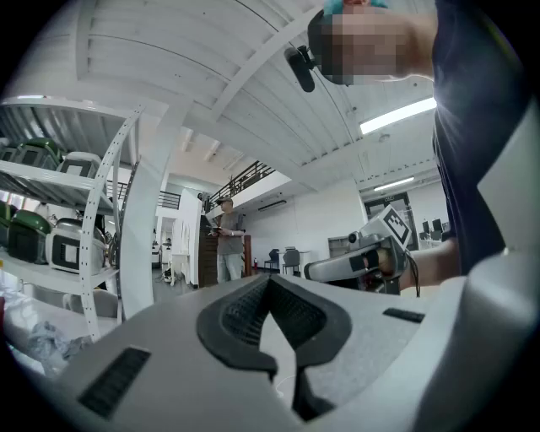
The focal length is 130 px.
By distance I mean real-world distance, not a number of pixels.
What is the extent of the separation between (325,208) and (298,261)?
1.665 meters

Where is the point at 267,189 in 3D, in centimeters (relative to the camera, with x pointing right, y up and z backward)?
(-2.1, 67.2, -341.7)

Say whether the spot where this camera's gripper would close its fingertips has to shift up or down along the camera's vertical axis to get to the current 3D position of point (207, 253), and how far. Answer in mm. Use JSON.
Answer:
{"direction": "down", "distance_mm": 976}

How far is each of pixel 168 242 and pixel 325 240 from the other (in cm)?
599.0

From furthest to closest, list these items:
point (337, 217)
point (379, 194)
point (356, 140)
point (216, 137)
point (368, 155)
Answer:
point (379, 194) > point (337, 217) > point (368, 155) > point (356, 140) > point (216, 137)

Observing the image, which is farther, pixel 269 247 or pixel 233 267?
pixel 269 247

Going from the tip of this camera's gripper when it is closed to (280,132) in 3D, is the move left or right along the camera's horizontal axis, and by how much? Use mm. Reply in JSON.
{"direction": "right", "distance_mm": 178}

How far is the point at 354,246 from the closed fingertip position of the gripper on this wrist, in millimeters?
160

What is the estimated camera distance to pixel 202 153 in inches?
225.98

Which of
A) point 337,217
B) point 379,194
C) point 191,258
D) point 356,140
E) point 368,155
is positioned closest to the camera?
point 356,140

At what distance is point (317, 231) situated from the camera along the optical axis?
3.477m

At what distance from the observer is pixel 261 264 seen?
182.74 inches

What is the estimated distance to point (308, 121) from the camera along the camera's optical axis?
157.3 centimetres

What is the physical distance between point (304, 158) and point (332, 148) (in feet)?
1.948

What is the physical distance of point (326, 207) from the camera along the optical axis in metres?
3.432

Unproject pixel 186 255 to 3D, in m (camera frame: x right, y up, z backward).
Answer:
(-2.047, -1.037, -2.782)

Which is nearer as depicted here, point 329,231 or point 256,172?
point 329,231

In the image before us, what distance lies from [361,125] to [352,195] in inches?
89.69

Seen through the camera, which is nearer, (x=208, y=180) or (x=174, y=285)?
(x=174, y=285)

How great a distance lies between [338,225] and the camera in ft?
10.307

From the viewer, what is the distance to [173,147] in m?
0.930

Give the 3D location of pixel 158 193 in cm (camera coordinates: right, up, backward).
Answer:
(-84.8, 15.7, -78.9)

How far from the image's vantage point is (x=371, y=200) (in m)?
4.197

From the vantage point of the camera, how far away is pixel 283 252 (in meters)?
3.685

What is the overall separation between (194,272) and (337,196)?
13.489ft

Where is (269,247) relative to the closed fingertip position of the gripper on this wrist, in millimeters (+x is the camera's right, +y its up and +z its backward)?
(25, -1166, -4383)

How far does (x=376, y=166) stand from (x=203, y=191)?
24.500 feet
